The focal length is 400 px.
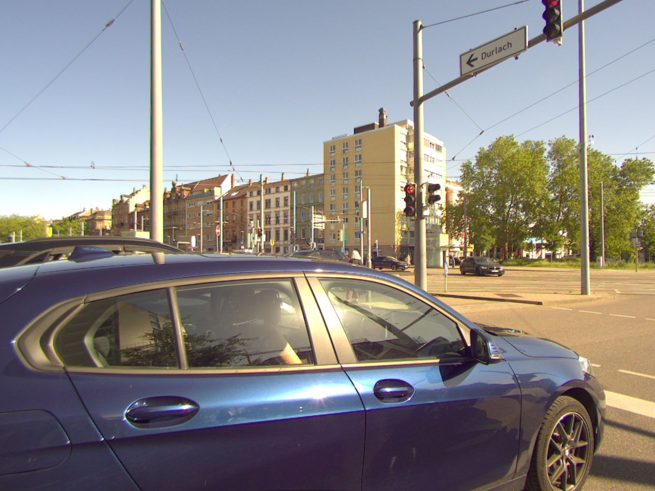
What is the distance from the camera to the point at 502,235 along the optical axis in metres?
68.4

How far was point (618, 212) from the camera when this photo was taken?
6887cm

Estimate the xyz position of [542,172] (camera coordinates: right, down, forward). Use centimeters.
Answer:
(3033, -1000, 5866)

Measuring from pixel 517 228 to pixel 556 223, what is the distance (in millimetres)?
11260

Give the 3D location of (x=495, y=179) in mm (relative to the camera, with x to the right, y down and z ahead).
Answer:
(26358, -9957, 64990)

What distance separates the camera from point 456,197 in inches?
2791

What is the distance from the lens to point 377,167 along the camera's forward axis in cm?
7037

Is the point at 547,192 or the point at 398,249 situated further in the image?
the point at 398,249

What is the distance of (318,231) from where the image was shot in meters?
79.8

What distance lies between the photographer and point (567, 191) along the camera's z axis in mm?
67826

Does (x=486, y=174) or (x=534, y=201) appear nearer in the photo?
(x=534, y=201)

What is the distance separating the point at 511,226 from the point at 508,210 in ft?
8.06

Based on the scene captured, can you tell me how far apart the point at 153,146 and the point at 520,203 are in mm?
72370

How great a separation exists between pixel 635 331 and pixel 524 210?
60.6 m

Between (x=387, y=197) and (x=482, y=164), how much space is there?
51.6 feet

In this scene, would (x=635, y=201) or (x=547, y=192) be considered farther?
(x=635, y=201)

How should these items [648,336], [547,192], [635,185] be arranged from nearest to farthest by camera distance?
[648,336] → [547,192] → [635,185]

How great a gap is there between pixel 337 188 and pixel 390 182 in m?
11.4

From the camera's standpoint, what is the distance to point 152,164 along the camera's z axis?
8.40 meters

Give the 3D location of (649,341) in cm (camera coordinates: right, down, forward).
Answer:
(546, 157, 710)

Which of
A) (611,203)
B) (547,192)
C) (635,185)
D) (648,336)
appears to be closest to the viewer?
(648,336)

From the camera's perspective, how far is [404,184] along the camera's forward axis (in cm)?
1044

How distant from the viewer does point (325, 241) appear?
77.6 m
